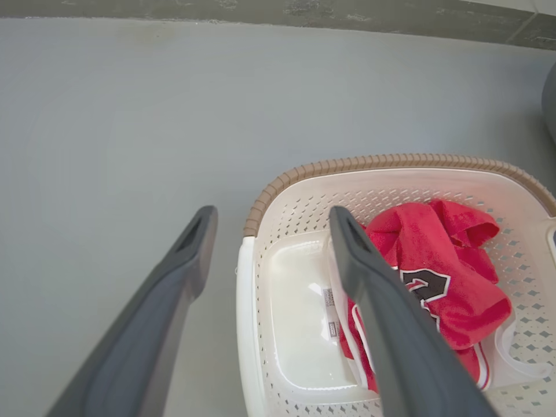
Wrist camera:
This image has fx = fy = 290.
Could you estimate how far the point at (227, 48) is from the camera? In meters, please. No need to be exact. About 0.38 meters from the camera.
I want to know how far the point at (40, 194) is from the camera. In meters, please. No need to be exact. Somewhere near 0.29 meters.
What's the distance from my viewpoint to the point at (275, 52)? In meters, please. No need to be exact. 0.39 meters or so.
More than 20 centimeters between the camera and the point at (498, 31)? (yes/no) Yes.
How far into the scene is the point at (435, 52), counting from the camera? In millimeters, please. Roughly 433 millimeters.
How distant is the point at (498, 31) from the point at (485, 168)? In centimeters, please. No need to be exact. I get 37 centimeters.
